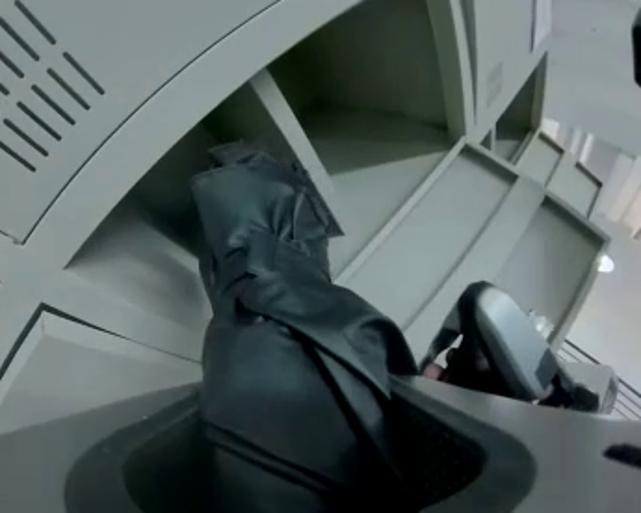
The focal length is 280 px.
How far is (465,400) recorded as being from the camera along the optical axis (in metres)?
0.085

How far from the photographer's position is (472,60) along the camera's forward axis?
0.979ft

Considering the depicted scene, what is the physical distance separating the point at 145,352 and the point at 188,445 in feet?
0.524

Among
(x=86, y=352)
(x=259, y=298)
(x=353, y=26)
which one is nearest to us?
(x=259, y=298)

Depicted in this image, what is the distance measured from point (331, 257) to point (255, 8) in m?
0.296

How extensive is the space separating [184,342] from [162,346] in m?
0.022

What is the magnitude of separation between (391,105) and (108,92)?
1.504 ft

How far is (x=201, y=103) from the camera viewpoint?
0.145 metres

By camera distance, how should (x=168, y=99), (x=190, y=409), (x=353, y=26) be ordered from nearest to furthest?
1. (x=190, y=409)
2. (x=168, y=99)
3. (x=353, y=26)

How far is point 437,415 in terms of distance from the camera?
0.259ft

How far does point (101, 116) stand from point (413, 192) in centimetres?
36.1

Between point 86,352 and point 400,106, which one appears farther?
point 400,106

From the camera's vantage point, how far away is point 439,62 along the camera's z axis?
0.299 meters

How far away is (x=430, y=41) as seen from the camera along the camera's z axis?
0.291m

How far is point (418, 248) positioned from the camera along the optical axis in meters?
0.353

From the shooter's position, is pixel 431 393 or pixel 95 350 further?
pixel 95 350

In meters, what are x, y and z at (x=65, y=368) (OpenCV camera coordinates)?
(-0.188, 0.085, 0.154)

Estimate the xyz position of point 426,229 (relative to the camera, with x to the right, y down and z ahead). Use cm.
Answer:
(14.0, -3.5, 35.9)

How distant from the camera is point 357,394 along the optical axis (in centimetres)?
9.6

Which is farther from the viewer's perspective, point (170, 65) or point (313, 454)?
point (170, 65)

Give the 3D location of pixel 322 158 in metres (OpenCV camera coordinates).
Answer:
(0.004, -0.181, 0.502)

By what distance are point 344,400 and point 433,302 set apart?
0.862ft

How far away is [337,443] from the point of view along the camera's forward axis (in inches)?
3.59
